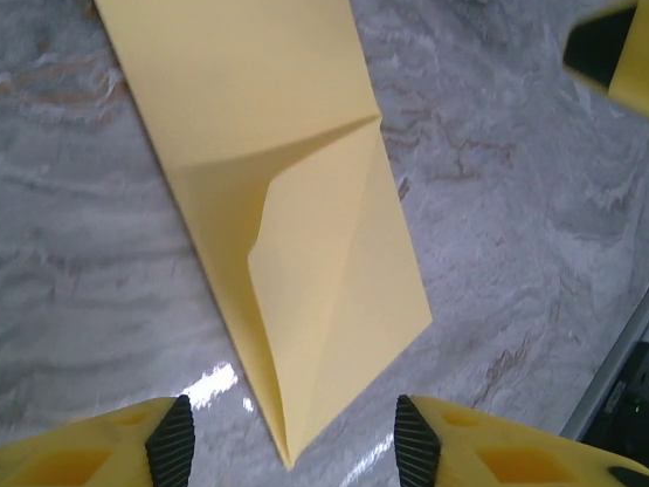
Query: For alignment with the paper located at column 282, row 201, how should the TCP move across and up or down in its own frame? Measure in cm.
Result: 0.4 to the left; 2.1 up
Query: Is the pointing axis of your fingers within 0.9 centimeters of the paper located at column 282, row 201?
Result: No
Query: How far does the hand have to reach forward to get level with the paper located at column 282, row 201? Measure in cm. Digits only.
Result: 7.3
